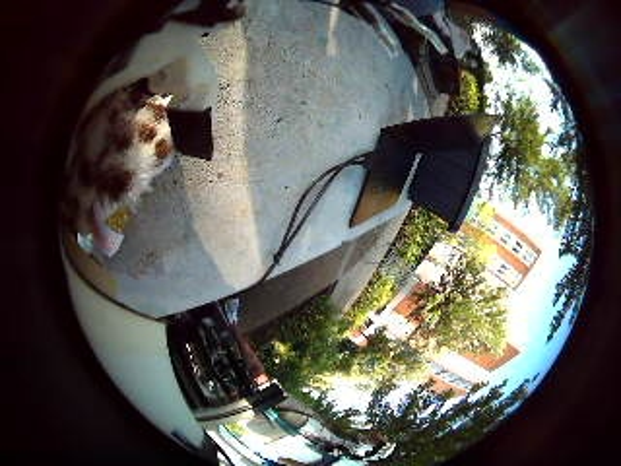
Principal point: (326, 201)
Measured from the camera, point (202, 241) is 13.8cm away.
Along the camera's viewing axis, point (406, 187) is 66.1cm out.
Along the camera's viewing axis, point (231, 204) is 14.7cm out.
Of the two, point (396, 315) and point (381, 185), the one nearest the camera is point (381, 185).
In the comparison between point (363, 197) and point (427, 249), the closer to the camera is point (363, 197).
